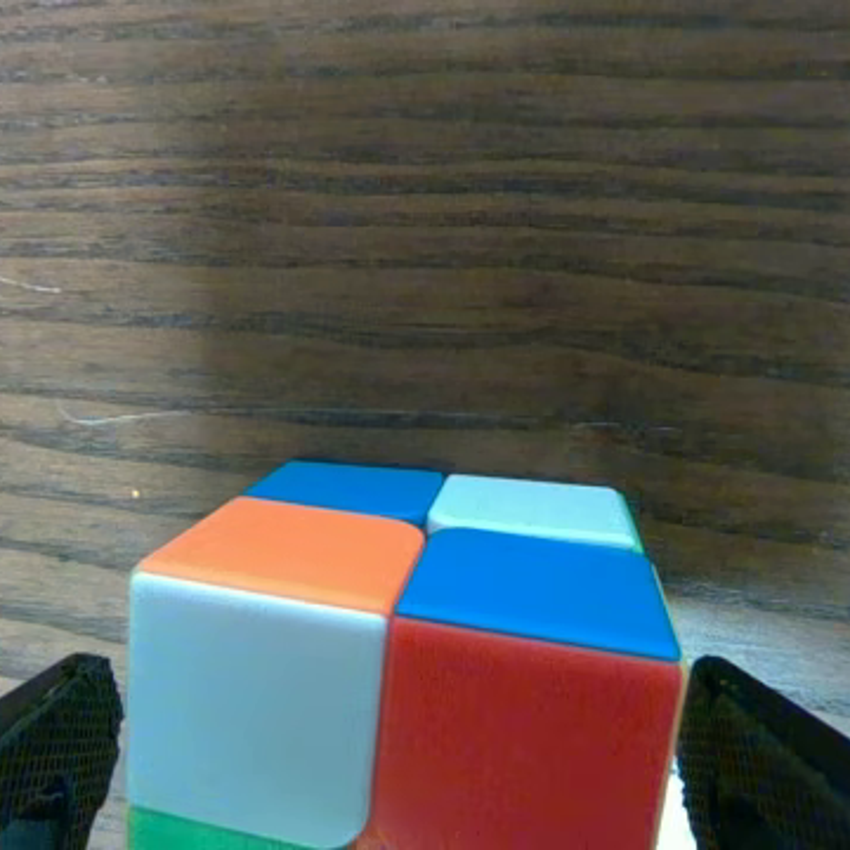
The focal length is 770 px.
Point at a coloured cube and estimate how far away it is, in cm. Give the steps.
Location: (409, 688)
Edge pixels: (131, 655), (678, 655)
Apparent size = 678 - 131 = 547 px
Actual size ≈ 4.9 cm
Distance = focal length * actual size / apparent size = 770 * 4.9 / 547 = 6.9 cm
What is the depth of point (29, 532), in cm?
13.0
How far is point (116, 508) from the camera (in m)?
0.126
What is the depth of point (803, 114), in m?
0.096
